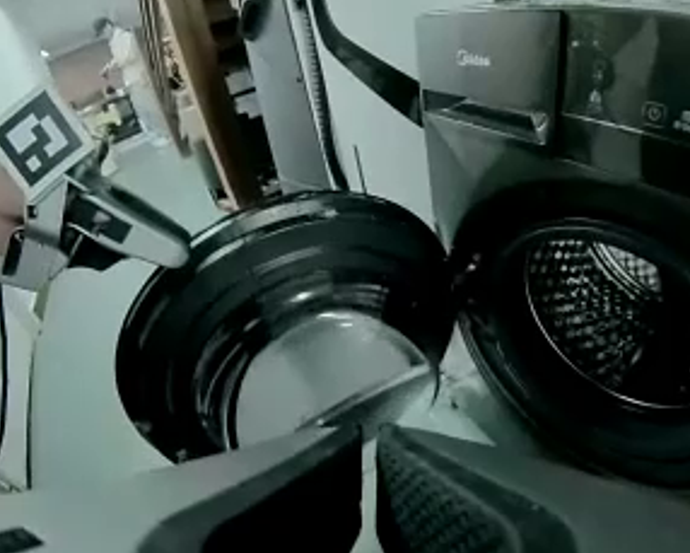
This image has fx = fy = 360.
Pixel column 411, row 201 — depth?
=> 779 mm
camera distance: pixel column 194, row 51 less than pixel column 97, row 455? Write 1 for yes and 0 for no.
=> 0
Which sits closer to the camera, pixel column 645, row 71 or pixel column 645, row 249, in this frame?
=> pixel column 645, row 71
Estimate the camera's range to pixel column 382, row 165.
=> 767 mm
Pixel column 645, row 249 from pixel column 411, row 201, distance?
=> 541 mm
